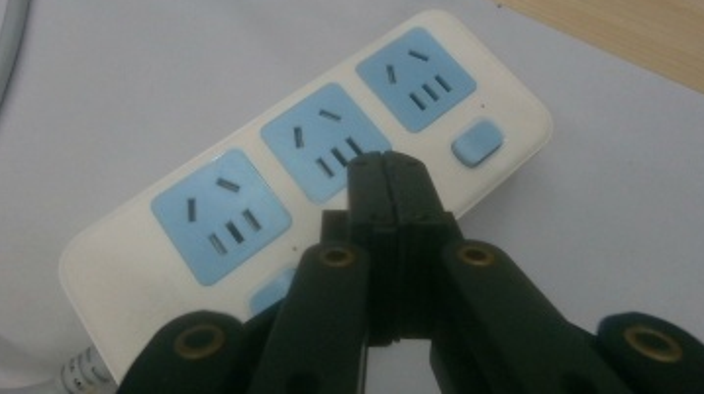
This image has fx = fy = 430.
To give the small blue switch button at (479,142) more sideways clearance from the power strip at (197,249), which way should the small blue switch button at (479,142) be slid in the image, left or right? right
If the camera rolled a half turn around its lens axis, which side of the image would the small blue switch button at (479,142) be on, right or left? left
